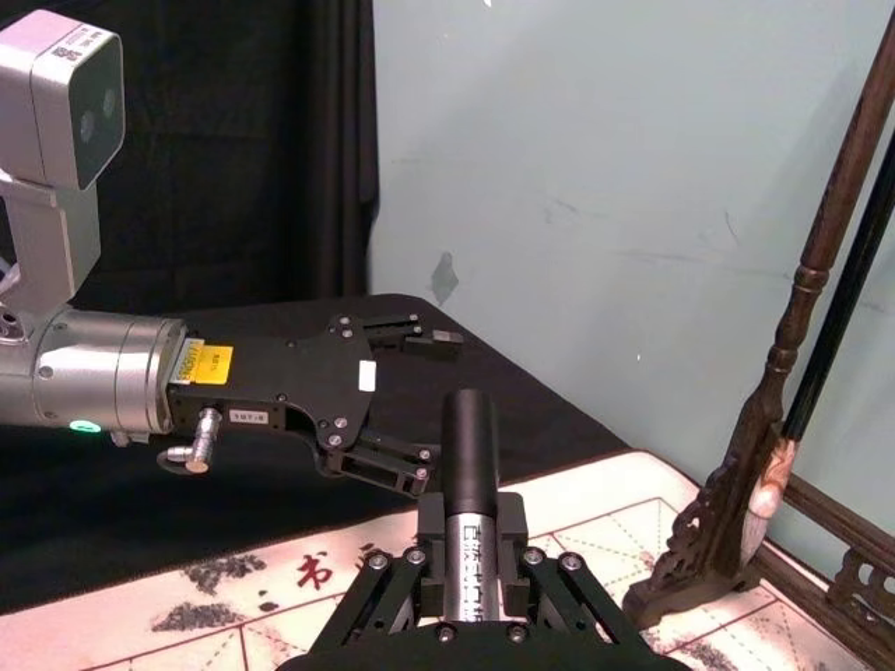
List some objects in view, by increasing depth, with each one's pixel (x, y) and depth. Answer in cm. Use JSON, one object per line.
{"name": "calligraphy brush", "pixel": [767, 495], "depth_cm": 25.6}
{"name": "calligraphy practice mat", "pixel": [260, 608], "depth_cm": 29.6}
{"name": "black cloth", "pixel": [79, 512], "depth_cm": 34.9}
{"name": "black cloth", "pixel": [245, 171], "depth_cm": 78.8}

